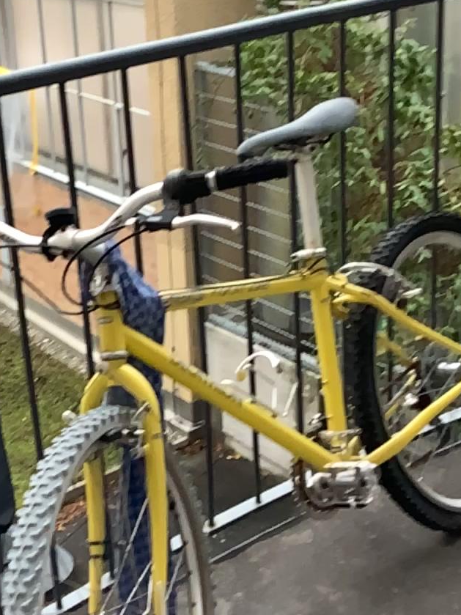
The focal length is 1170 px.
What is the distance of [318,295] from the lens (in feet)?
6.93

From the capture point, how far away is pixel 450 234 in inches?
96.9

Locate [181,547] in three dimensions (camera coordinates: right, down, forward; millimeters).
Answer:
(-79, 388, 1877)

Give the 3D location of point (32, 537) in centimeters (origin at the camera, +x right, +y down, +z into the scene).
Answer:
(-24, 28, 143)

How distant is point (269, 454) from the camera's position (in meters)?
2.30

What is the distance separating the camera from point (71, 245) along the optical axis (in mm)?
1668

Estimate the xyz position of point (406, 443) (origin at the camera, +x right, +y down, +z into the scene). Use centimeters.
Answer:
(32, 25, 216)

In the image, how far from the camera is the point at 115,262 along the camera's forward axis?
67.6 inches

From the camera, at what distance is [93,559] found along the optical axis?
1.78 m

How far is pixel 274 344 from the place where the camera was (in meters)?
2.27

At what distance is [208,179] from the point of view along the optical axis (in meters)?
1.58

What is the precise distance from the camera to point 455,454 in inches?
99.0
